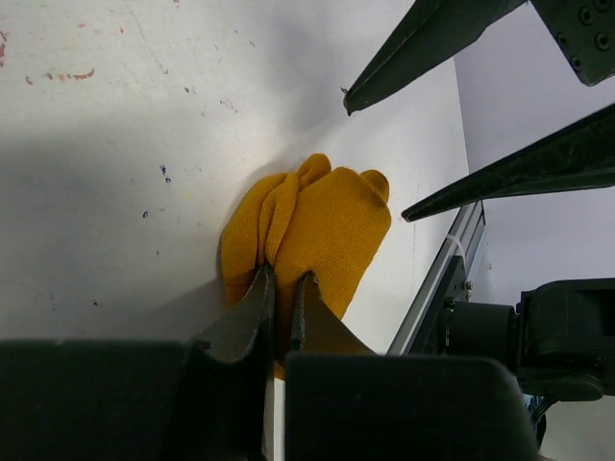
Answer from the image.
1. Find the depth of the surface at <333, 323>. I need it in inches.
Somewhere near 3.6 in.
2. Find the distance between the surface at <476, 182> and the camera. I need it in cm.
About 11.4 cm.
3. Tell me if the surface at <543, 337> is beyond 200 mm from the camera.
Yes.
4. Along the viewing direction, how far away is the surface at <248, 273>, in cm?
Estimated at 14.4 cm.
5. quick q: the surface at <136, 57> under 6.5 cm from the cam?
No.
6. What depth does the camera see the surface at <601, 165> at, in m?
About 0.092 m from the camera.
